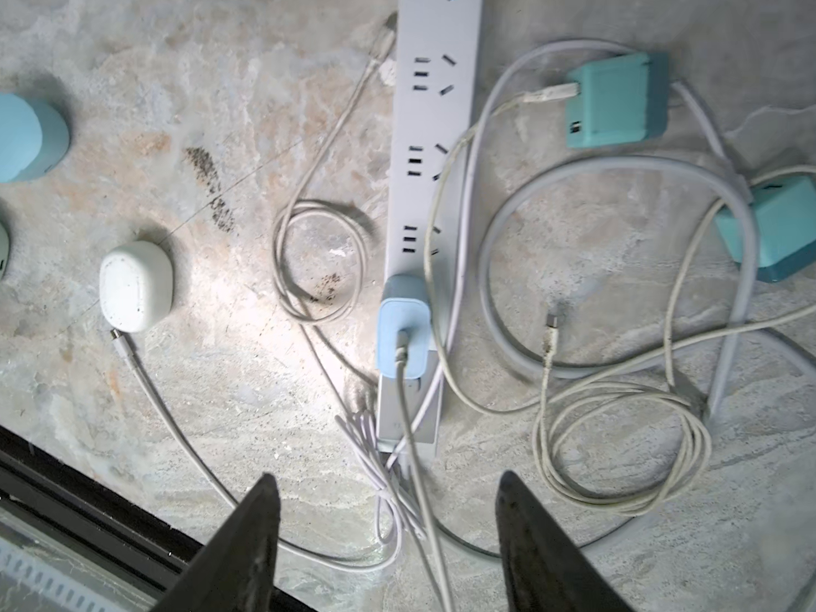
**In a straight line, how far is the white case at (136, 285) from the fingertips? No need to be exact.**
9 inches.

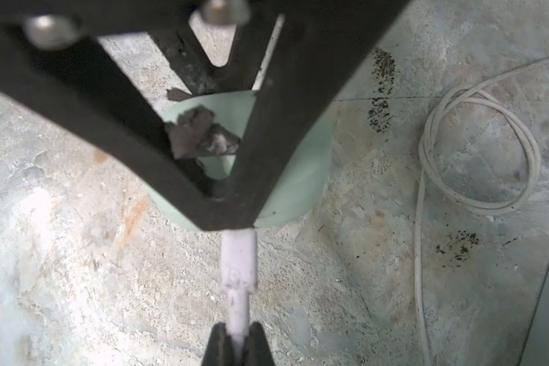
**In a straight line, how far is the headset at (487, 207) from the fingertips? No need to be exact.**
7 inches.

